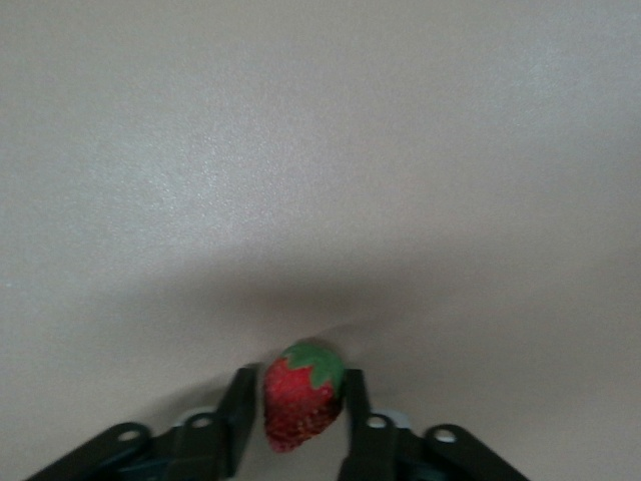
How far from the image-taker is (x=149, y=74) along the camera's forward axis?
151 mm

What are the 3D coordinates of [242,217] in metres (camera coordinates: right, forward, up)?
(-0.033, 0.157, 0.011)

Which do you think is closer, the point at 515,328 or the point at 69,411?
the point at 69,411

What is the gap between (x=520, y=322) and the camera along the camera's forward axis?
0.575 ft

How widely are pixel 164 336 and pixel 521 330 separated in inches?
6.08

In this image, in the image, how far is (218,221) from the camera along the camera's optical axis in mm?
155

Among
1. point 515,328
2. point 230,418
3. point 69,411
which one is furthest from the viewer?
point 515,328

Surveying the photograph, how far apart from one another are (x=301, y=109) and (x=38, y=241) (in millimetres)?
114

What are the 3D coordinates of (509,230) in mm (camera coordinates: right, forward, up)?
(83, 173, 6)

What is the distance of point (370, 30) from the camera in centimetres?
16.3

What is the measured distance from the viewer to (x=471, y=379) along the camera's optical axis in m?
0.17

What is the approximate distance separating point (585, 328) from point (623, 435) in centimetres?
5.6

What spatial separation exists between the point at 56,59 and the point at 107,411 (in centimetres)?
13.7

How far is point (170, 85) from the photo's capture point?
0.498ft

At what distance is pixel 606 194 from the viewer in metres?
0.18

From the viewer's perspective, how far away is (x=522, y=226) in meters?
0.17

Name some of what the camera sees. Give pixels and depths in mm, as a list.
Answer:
- strawberry [299,405]: 135 mm
